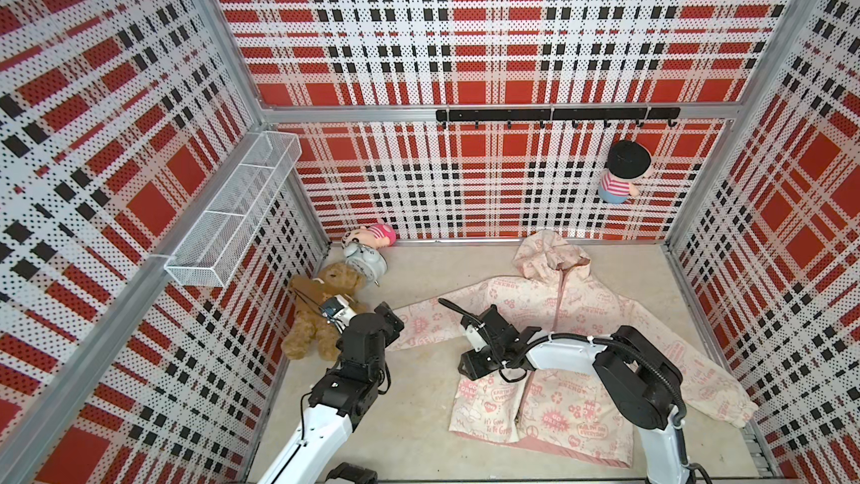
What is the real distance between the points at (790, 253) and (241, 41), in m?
1.289
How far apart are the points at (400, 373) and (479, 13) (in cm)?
84.2
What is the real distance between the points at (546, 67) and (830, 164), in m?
0.604
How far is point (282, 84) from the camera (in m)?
0.872
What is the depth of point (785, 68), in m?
0.811
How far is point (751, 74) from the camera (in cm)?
86.5
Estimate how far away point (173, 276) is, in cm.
63.1
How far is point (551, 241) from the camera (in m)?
1.198
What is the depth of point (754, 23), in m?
0.785
